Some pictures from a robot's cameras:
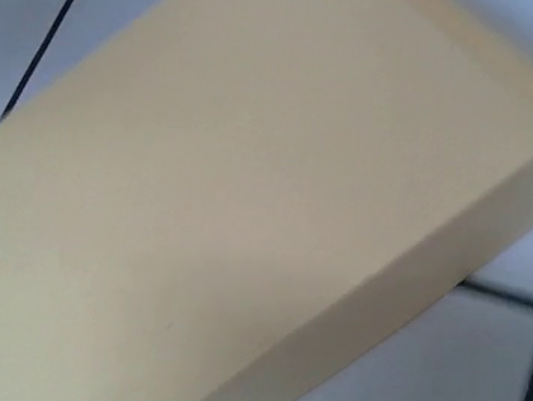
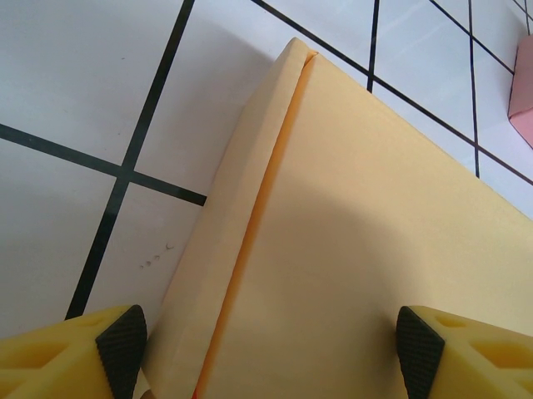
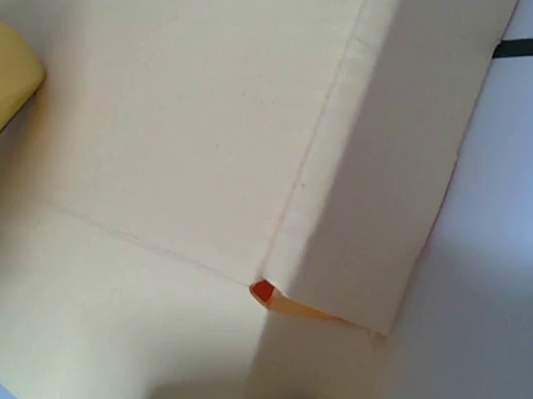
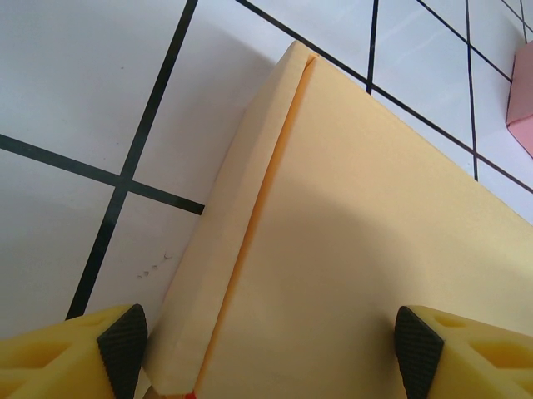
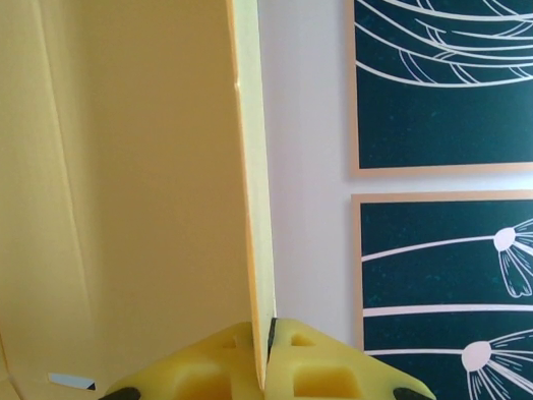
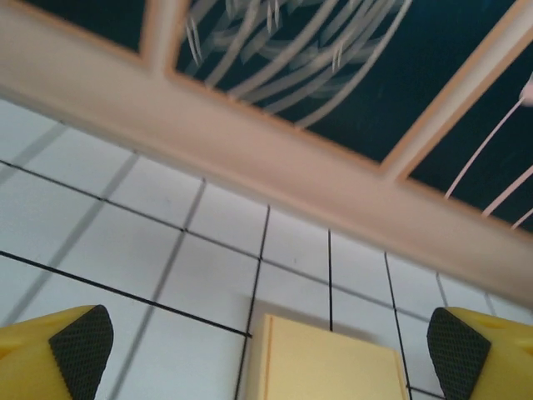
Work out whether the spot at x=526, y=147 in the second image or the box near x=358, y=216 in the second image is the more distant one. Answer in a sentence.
I'd go with the spot at x=526, y=147 in the second image.

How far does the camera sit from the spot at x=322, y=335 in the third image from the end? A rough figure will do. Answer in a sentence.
It's 8 cm away.

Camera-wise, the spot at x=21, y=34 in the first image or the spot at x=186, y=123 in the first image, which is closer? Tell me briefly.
Should be the spot at x=186, y=123 in the first image.

